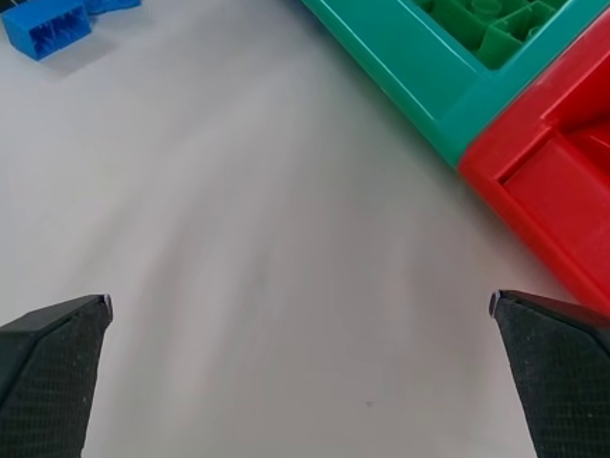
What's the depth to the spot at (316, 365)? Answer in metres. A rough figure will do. Approximately 0.17 m.
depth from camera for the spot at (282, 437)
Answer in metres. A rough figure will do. 0.15 m from the camera.
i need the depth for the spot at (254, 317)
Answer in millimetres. I'd estimate 179 mm.
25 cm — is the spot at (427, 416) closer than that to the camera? Yes.
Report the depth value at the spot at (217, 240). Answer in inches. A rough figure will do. Approximately 8 in.
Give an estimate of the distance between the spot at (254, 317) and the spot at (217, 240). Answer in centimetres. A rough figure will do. About 4 cm.
